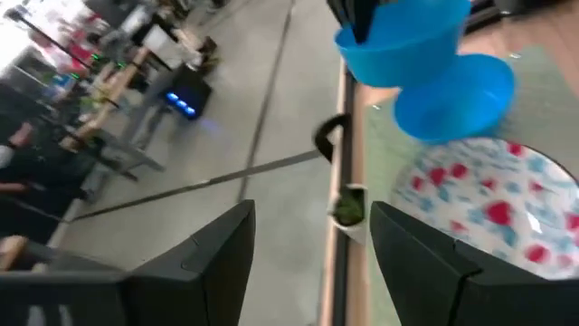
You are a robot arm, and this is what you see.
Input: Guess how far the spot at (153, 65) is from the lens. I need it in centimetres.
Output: Close to 405.5 centimetres.
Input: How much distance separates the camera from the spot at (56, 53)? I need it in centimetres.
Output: The spot at (56, 53) sits about 387.6 centimetres away.
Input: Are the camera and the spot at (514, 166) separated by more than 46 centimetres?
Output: No.
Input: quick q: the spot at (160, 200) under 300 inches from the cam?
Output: Yes.
